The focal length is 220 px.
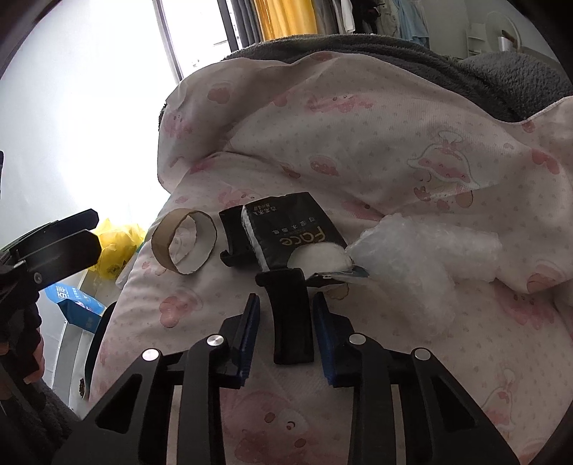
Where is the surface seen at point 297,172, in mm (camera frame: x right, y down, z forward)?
(12, -73, 224)

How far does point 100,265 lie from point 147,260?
0.88 meters

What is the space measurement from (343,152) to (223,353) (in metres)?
0.17

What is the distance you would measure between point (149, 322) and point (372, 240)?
0.15 meters

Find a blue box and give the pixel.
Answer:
[76,303]

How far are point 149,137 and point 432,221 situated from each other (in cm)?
178.6

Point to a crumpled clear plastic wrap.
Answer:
(422,261)

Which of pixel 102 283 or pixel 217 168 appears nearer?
pixel 217 168

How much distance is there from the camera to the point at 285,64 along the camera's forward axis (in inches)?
7.78

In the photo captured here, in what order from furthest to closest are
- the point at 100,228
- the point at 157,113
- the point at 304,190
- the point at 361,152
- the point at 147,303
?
the point at 157,113
the point at 100,228
the point at 304,190
the point at 361,152
the point at 147,303

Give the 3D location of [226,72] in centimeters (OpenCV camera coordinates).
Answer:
(-7.0, -19.9, 19.6)

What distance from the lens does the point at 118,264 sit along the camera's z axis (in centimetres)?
78.0

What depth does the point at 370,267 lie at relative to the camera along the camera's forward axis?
0.334 ft

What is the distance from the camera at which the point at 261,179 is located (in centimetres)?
24.4

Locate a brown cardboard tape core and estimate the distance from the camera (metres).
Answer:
(184, 241), 0.179 metres

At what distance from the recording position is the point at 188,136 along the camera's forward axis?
0.844 feet

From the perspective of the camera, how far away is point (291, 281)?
0.336 ft

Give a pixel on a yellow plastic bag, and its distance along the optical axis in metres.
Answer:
(114,250), 0.756 metres

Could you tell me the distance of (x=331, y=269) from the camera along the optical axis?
12.7 centimetres

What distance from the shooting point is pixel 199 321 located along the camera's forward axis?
0.404 feet

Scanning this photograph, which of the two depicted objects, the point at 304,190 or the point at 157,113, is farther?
the point at 157,113
